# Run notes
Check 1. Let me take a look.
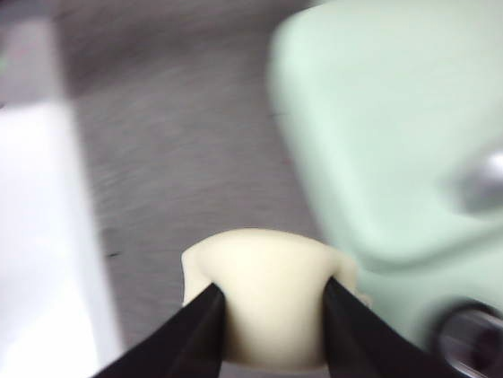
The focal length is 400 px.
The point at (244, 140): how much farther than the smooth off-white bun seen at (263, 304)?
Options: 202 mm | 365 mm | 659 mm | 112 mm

202 mm

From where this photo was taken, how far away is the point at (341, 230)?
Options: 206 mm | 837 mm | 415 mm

206 mm

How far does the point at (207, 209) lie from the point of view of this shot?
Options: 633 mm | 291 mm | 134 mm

291 mm

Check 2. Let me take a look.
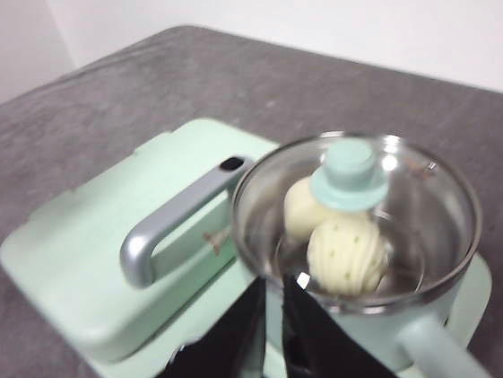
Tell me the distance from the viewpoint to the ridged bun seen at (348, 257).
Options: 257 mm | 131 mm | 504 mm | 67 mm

257 mm

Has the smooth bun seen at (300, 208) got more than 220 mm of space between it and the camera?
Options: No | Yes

Yes

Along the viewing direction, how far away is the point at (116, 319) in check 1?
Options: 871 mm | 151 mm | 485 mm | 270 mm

270 mm

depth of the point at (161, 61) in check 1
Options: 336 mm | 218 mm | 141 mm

336 mm

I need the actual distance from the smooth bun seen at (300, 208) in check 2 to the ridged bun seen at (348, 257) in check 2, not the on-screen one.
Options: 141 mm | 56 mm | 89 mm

56 mm

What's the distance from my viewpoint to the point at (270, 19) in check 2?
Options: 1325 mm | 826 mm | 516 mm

826 mm

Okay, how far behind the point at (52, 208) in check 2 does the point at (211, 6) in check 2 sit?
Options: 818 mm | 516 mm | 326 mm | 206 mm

516 mm

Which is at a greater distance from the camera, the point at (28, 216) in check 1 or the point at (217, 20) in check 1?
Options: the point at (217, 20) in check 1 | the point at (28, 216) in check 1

the point at (217, 20) in check 1

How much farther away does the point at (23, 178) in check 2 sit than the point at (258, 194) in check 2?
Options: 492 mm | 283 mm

283 mm

